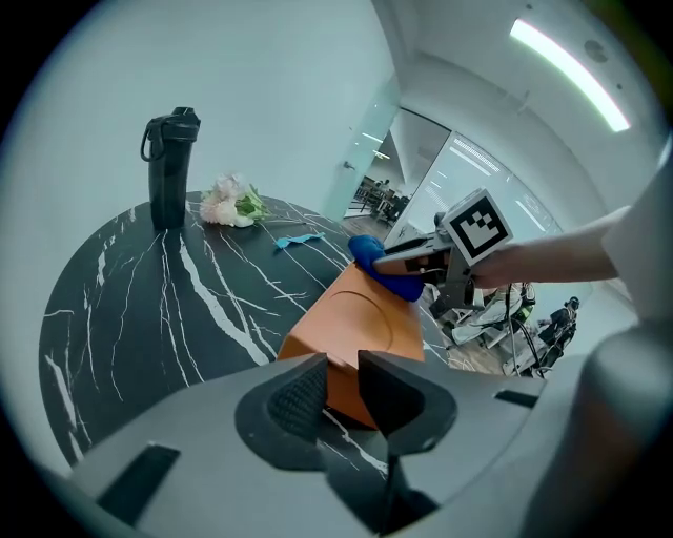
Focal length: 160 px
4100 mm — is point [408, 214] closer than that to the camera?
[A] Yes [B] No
[A]
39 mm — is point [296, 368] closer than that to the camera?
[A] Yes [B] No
[B]
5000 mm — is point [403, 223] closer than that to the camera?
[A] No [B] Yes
[B]
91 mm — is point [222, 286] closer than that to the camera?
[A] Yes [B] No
[B]
